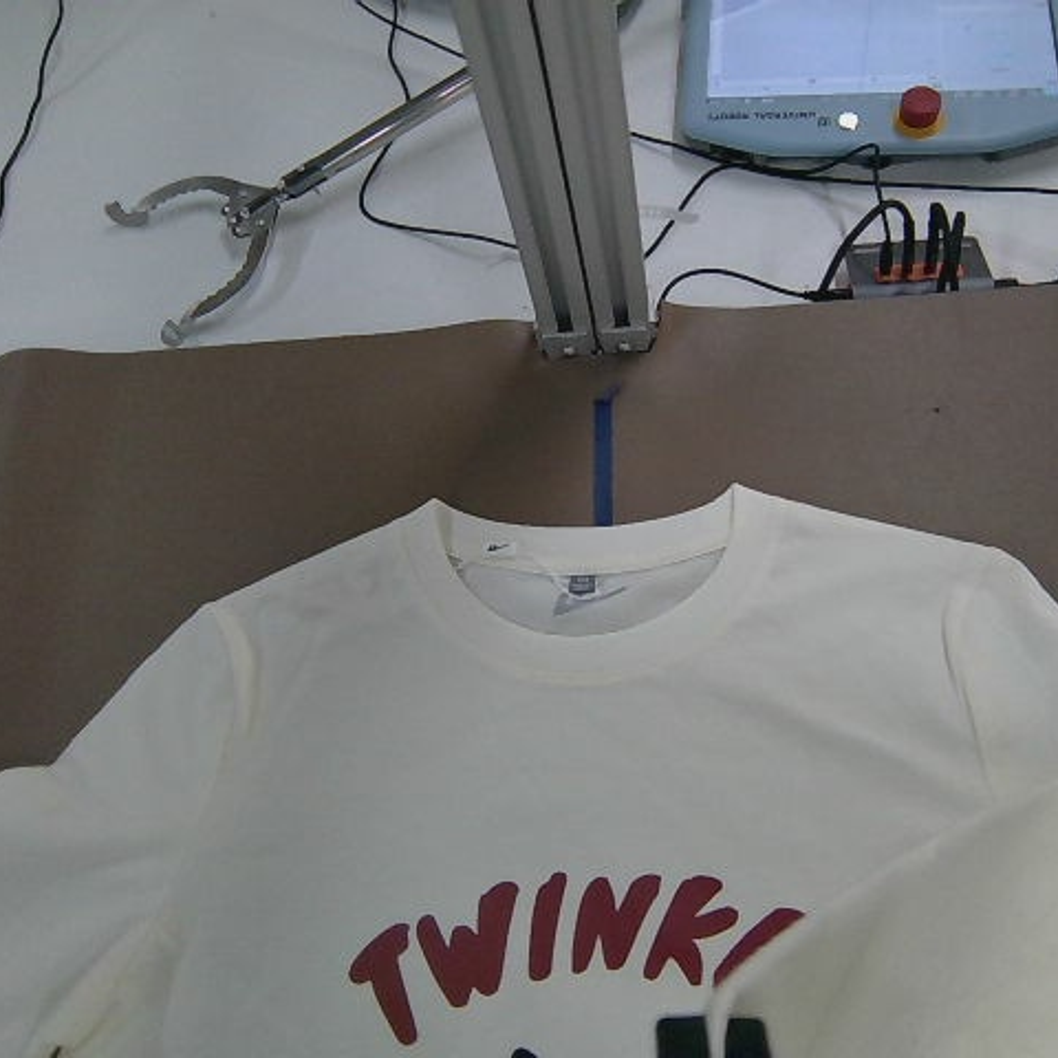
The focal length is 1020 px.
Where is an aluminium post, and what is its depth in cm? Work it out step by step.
Location: (558, 177)
Endpoints: (500, 181), (631, 165)
Size in the image = sqrt((631 - 500)^2 + (181 - 165)^2) = 132 px
Actual size ≈ 6.2 cm
Distance from the camera = focal length * actual size / size in the image = 1020 * 6.2 / 132 = 47.9 cm
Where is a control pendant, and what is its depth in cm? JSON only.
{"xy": [876, 67], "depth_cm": 77.2}
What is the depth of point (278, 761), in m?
0.51
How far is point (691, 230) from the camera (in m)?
0.76
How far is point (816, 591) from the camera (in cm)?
52.2
